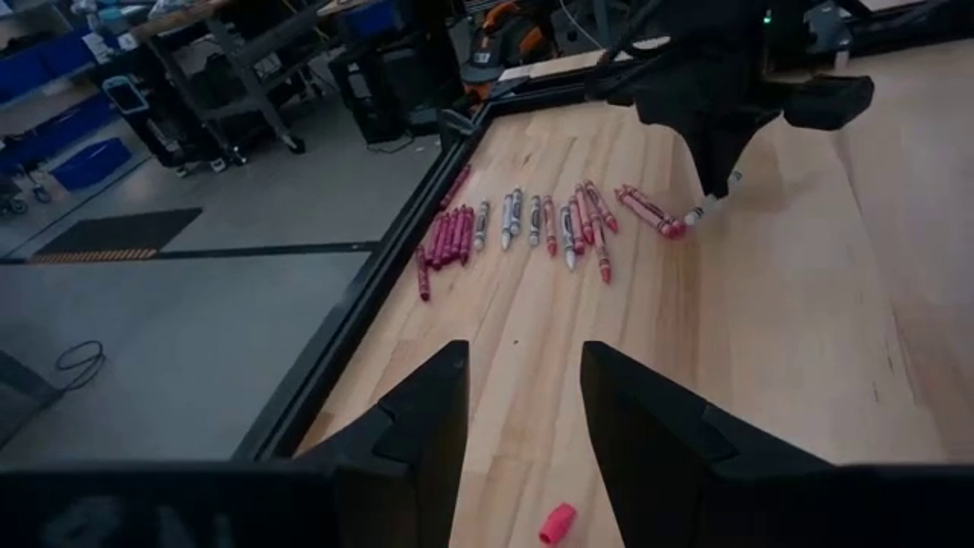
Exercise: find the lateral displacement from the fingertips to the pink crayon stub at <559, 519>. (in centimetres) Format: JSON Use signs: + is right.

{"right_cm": 2.7}

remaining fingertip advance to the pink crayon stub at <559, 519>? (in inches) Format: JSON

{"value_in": 4.3}

